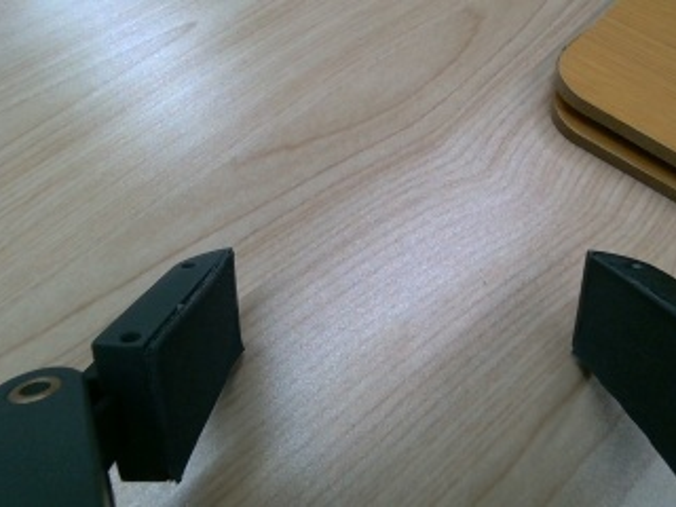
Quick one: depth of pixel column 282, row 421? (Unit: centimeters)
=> ~9.6 cm
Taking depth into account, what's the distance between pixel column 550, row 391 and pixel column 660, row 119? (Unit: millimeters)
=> ~80 mm
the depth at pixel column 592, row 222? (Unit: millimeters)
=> ~112 mm
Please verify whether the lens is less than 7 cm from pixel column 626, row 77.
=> no
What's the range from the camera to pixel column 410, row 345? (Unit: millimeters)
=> ~101 mm
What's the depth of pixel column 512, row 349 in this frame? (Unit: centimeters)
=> ~9.9 cm
